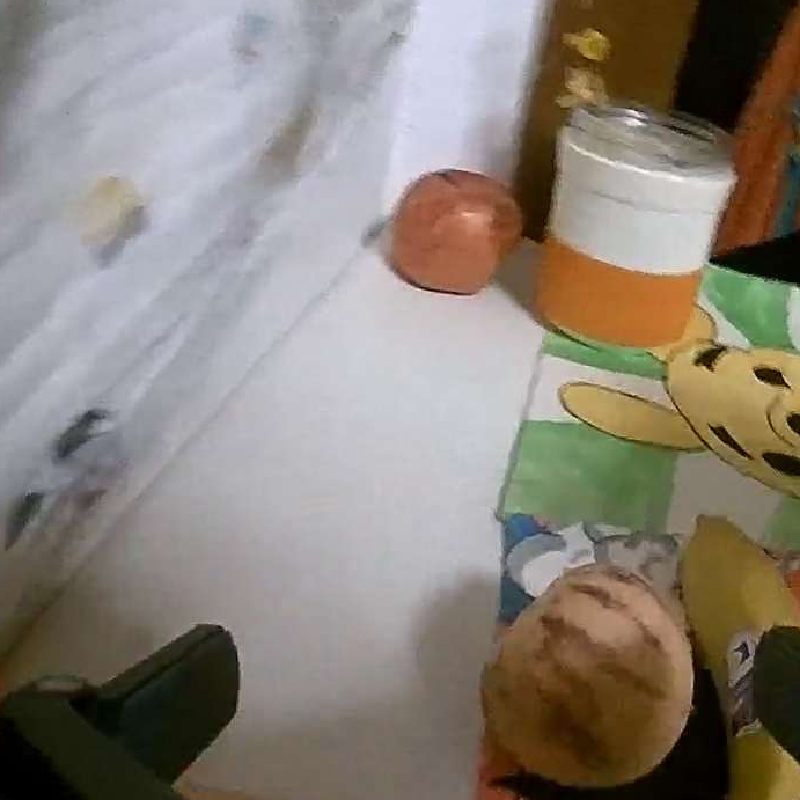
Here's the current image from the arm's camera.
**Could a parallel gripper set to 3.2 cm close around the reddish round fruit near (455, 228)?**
no

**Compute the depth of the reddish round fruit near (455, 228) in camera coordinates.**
approximately 16.1 in

